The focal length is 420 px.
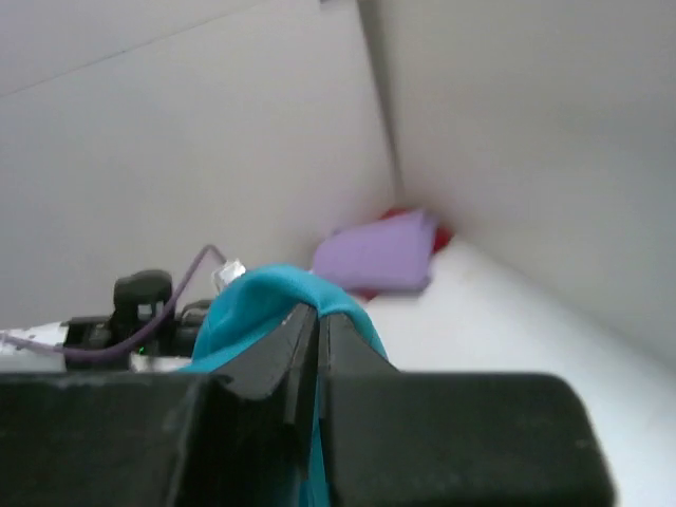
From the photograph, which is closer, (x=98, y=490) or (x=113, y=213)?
(x=98, y=490)

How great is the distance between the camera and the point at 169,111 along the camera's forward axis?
69.4 centimetres

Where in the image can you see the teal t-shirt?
(259, 298)

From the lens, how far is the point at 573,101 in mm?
487

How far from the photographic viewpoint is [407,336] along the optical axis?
72.5 centimetres

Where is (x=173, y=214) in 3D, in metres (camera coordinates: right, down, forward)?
(-0.309, -0.084, 0.774)

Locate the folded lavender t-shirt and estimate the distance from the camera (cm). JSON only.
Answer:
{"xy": [380, 254], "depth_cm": 82.4}

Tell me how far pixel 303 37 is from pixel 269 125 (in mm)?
169

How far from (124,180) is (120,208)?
0.052 m

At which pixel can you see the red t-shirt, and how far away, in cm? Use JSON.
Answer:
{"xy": [442, 242], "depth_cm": 87.4}

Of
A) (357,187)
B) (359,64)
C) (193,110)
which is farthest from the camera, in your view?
(357,187)

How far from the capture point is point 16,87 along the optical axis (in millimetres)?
582

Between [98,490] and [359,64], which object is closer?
[98,490]

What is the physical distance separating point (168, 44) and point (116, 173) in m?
0.227

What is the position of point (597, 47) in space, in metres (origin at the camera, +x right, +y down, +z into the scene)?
(0.273, -0.224, 0.431)

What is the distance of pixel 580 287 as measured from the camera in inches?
25.27

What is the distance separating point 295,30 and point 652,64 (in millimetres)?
562

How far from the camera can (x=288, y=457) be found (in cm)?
6.1

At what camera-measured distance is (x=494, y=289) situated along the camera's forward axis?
740mm

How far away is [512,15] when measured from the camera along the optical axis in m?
0.505
